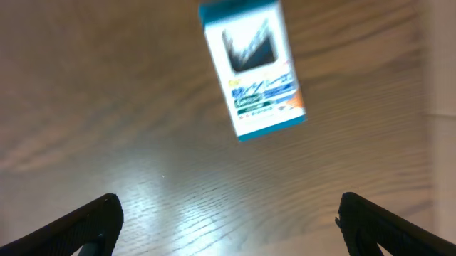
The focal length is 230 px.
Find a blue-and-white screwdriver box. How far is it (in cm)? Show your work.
Pixel: (243, 22)
Endpoints: (217, 74), (291, 54)
Apparent size = √((291 − 217)² + (74 − 54)²) = 77 px
Actual size ≈ 7.6 cm
Distance = focal length × actual size / apparent size = 230 × 7.6 / 77 = 22.7 cm
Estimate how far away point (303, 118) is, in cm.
24.8
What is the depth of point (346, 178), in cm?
29.1
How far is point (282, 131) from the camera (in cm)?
27.2
